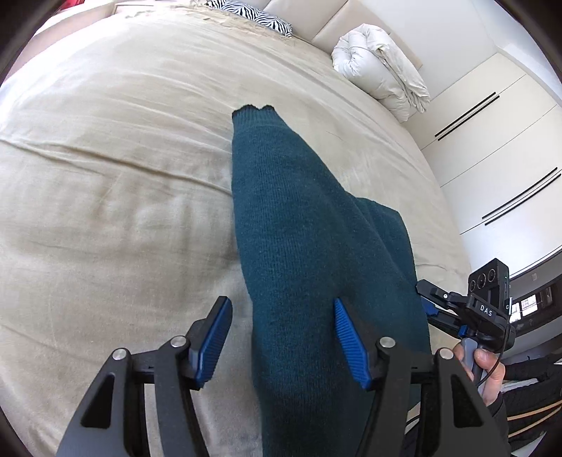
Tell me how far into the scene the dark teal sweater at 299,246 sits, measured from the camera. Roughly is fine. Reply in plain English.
From where the picture was taken, the dark teal sweater at 299,246 is about 12 cm away.

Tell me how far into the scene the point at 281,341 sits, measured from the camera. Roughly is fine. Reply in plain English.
From where the picture was taken, the point at 281,341 is about 10 cm away.

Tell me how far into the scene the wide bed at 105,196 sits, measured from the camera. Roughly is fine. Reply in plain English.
From where the picture was taken, the wide bed at 105,196 is about 10 cm away.

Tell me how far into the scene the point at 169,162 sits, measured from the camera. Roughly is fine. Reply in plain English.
From where the picture was taken, the point at 169,162 is about 14 cm away.

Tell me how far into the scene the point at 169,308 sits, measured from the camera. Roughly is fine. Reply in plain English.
From where the picture was taken, the point at 169,308 is about 11 cm away.

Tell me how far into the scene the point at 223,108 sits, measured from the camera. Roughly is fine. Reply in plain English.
From where the picture was taken, the point at 223,108 is about 21 cm away.

